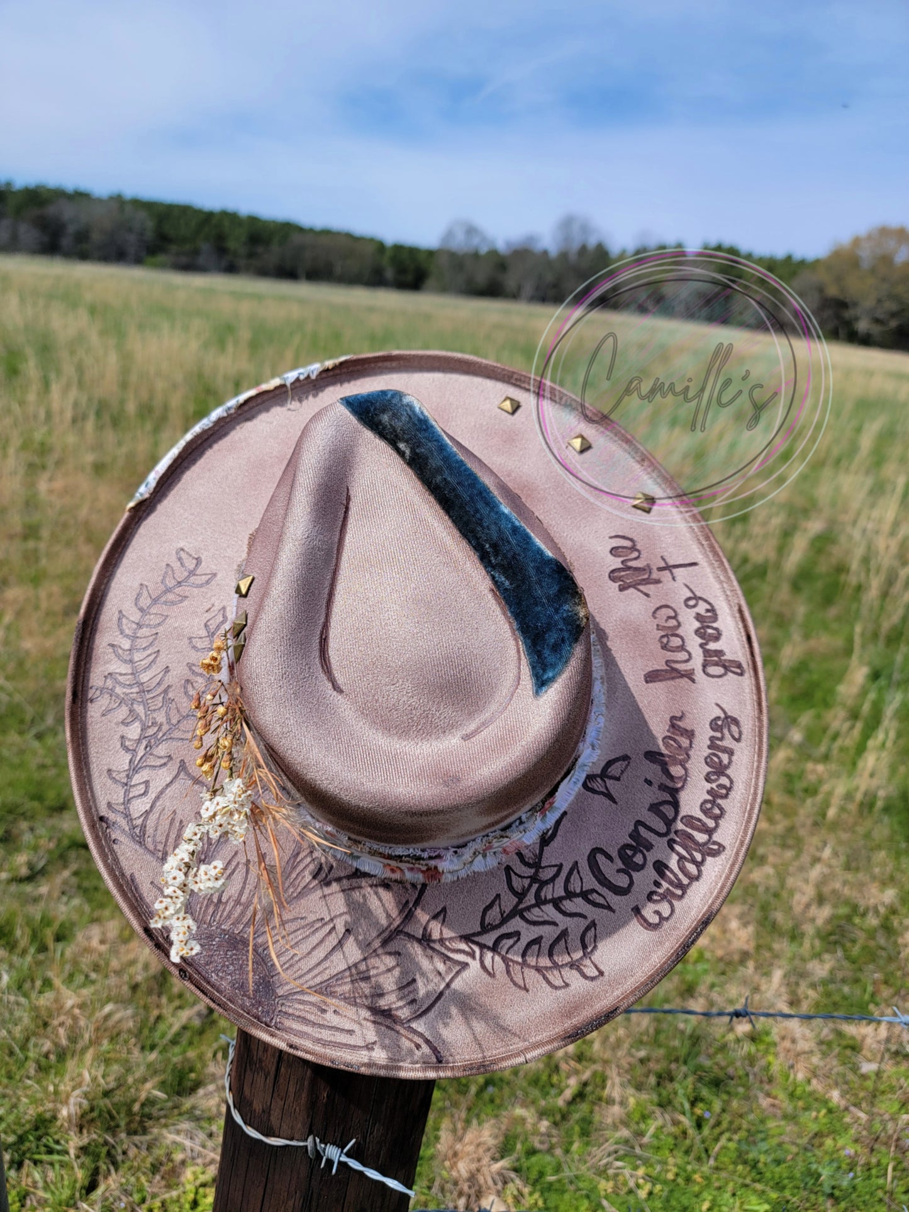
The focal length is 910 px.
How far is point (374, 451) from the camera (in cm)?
47.2
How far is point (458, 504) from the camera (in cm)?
45.8
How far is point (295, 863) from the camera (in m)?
0.464
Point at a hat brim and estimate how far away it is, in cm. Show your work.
Location: (503, 915)
Endpoints: (105, 556), (707, 925)
Span in the image = √((707 − 105)² + (925 − 556)²) = 706 px
Physical span ≈ 38.1 cm
Depth = focal length × physical span ÷ span in the image = 910 × 38.1 ÷ 706 = 49.1 cm
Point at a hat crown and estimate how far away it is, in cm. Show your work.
Location: (410, 631)
Endpoints: (351, 399), (461, 839)
Span in the image = √((461 − 351)² + (839 − 399)²) = 454 px
Physical span ≈ 21.4 cm
Depth = focal length × physical span ÷ span in the image = 910 × 21.4 ÷ 454 = 42.9 cm
